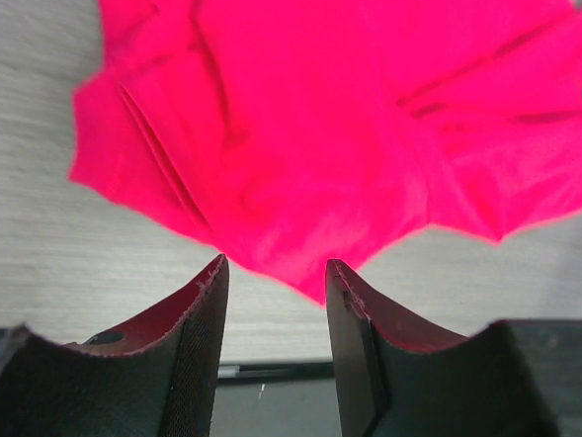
### What's the depth of the point at (267,152) in this frame? [mm]
209

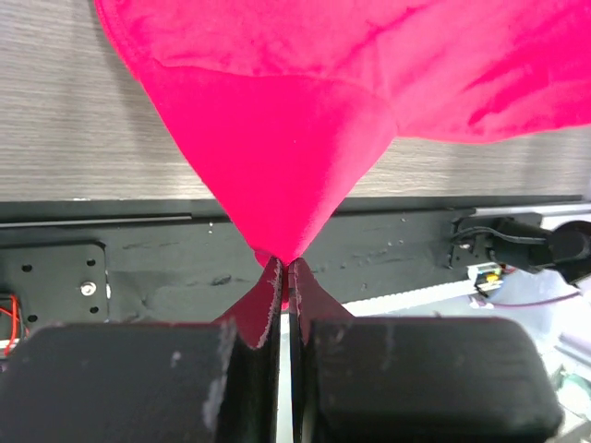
### What's the depth of the point at (42,185) in this frame? [mm]
253

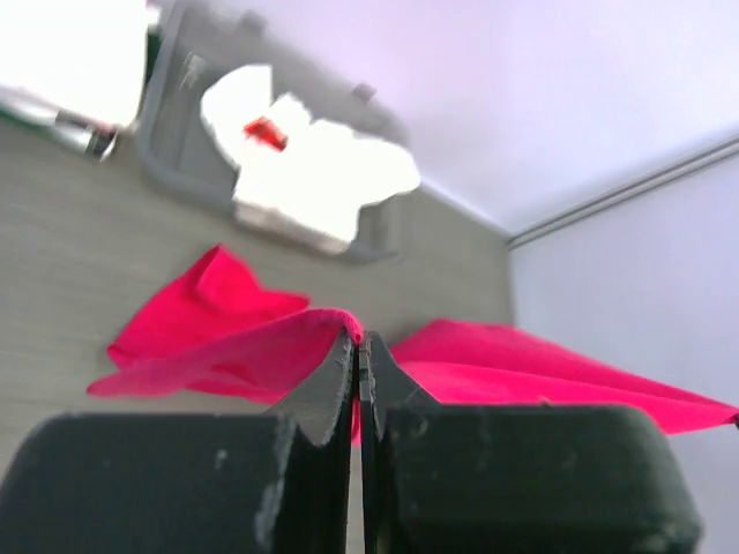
### What's the depth of the point at (40,30) in this frame? [mm]
472

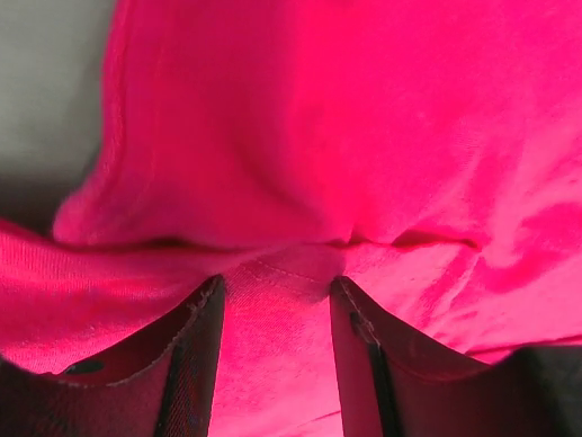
### What's the depth of the point at (178,395) in this frame? [mm]
78

